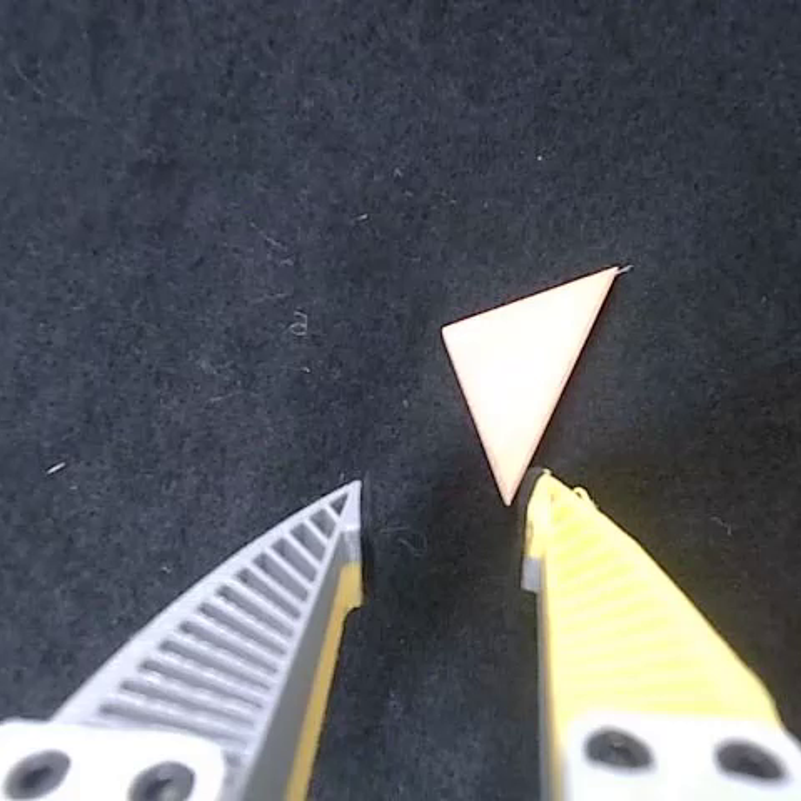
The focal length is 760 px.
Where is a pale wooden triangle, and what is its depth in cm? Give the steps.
Position in the image: (528, 357)
Edge pixels: (446, 325), (565, 385)
Size in pixels = √((565 - 446)² + (385 - 325)²) = 133 px
Actual size ≈ 2.6 cm
Depth = focal length · actual size / size in pixels = 760 · 2.6 / 133 = 14.9 cm
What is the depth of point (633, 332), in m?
0.151
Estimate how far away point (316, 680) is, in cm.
9.7
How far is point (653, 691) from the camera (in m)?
0.084
